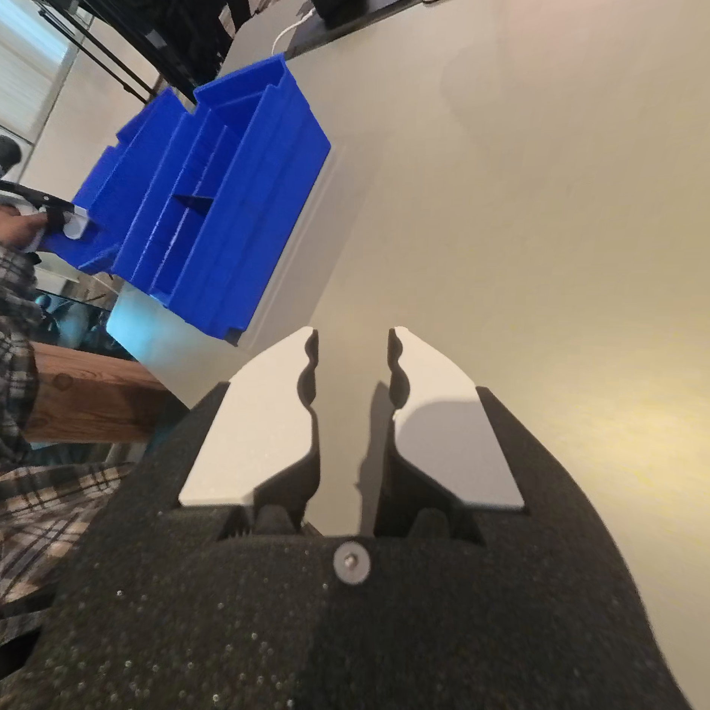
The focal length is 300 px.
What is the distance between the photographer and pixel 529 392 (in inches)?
7.99

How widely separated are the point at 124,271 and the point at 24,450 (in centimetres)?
28.3

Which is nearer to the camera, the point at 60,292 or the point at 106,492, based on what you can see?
the point at 106,492

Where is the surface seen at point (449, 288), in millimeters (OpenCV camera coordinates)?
(79, -56, 252)

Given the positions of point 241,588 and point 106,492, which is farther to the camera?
point 106,492

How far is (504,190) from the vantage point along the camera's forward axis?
247 millimetres

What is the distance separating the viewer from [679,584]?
0.149 metres

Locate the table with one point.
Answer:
(540, 265)

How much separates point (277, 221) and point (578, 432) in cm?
35.9

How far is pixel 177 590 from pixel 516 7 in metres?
0.472

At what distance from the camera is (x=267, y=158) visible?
32.7 centimetres

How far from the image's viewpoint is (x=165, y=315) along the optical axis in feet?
1.724

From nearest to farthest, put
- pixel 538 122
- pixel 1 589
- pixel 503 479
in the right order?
pixel 503 479
pixel 538 122
pixel 1 589

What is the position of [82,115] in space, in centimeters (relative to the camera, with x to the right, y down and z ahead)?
(-323.9, -284.4, 356.9)

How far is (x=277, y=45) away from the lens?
1.814 ft

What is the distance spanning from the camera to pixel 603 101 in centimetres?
22.2

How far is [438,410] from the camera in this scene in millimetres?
85

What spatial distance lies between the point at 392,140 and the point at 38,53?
5468 millimetres
